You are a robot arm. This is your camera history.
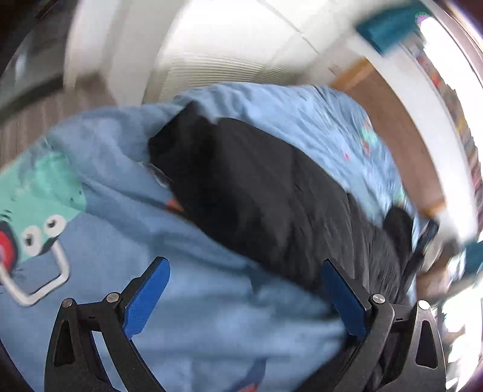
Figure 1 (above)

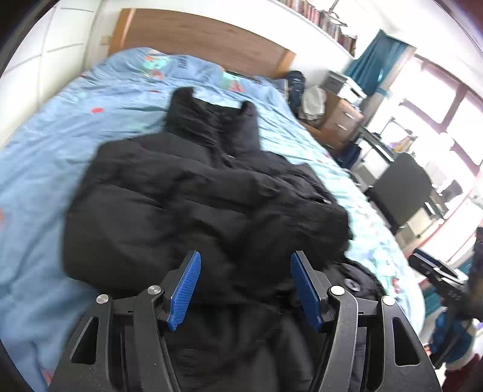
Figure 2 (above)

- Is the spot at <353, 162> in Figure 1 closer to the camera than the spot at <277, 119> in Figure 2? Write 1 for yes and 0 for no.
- 1
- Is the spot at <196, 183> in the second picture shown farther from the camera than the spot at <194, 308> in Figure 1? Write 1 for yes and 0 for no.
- 1
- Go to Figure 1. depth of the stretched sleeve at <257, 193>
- 16.7 centimetres
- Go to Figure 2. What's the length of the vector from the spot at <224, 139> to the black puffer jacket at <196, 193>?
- 25.4 centimetres
